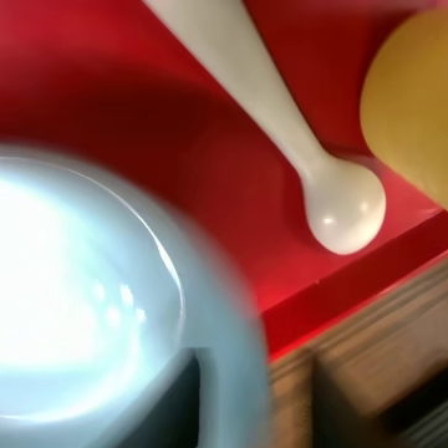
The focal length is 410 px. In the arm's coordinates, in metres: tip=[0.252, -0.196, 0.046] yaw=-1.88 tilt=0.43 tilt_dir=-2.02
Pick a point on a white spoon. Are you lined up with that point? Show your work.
White spoon: at (212, 25)
Where the gripper would land: (191, 255)
Offset right in the picture ~ 0.009 m
Offset up in the picture ~ 0.070 m
Picture right, in the arm's axes = (cos(yaw), sin(yaw)) = (cos(-1.88), sin(-1.88)) = (-0.304, -0.953)
Picture up, in the arm's axes = (-sin(yaw), cos(yaw)) = (0.953, -0.304)
Move = offset right * picture right + offset up * picture up = 0.009 * (-0.304, -0.953) + 0.070 * (0.953, -0.304) = (0.064, -0.030) m
New position = tip + move = (0.252, -0.196) + (0.064, -0.030) = (0.316, -0.226) m
Length of the move = sqrt(0.064**2 + (-0.030)**2) = 0.071 m
Lined up (within 0.02 m)? 0.071 >= 0.02, so no
